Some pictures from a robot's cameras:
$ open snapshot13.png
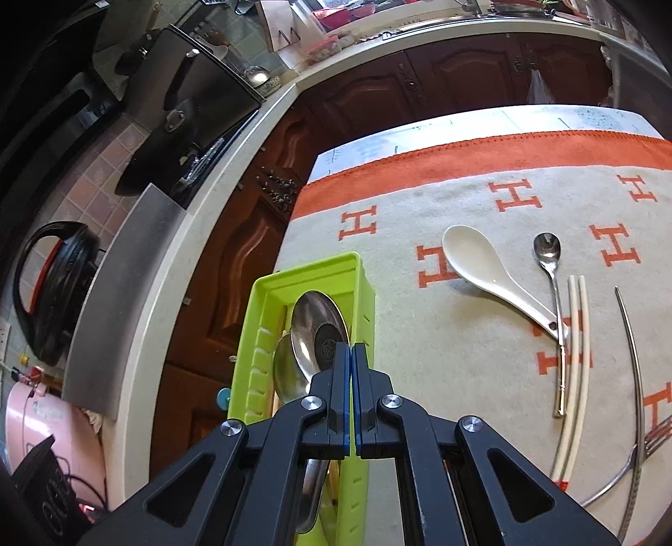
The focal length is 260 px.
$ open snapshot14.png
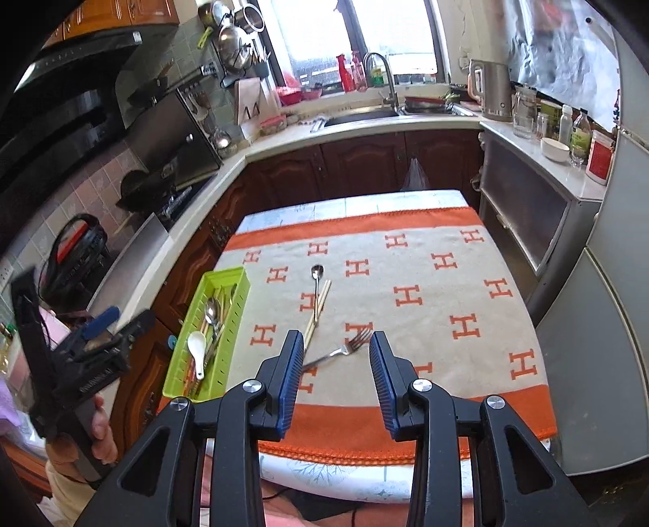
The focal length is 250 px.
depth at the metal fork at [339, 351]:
386 millimeters
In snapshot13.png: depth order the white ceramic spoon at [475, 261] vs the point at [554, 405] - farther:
the white ceramic spoon at [475, 261]
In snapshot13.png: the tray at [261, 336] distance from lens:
237 millimeters
